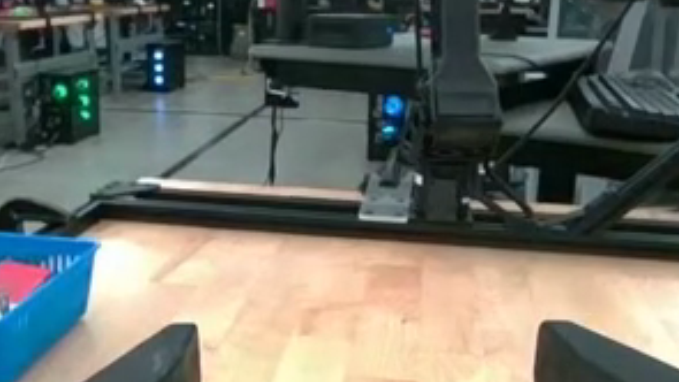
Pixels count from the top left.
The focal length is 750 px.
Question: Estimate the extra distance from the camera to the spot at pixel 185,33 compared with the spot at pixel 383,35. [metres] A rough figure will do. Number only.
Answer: 4.0

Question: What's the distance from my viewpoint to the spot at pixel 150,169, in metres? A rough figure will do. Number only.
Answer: 3.6

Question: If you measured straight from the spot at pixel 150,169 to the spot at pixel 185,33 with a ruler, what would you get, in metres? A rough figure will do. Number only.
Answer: 2.0

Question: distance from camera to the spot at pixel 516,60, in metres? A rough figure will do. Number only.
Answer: 1.1

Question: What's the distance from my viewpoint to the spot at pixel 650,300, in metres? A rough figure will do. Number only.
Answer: 0.6

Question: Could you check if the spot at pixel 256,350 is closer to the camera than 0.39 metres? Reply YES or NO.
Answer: NO

